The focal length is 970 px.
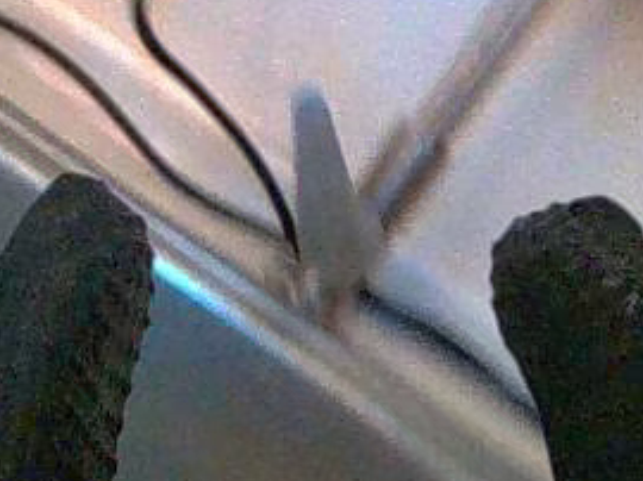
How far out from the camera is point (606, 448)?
0.270 feet

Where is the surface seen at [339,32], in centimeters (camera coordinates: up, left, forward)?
(9.5, -0.8, 43.0)

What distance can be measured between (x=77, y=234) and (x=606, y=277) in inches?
1.91

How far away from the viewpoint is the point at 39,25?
1.438 feet

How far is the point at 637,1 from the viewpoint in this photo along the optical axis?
408mm

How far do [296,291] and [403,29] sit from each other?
128 millimetres

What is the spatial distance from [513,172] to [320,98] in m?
0.121

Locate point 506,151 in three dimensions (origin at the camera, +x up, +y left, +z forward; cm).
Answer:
(4.1, -8.2, 43.3)

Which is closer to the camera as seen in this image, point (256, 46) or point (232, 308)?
point (232, 308)

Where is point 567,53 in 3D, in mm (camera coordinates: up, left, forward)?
(82, -107, 418)

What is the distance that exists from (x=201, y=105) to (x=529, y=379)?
35.5 centimetres

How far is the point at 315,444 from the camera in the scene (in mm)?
370

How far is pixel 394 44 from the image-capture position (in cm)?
42.8

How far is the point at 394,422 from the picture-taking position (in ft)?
1.219

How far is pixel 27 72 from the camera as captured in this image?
0.430 meters

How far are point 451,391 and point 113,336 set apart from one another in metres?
0.356

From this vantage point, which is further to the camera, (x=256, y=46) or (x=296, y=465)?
(x=256, y=46)

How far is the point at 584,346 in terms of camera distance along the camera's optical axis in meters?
0.088

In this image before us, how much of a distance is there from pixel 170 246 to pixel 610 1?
214 millimetres

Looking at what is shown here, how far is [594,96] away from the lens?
0.422 m
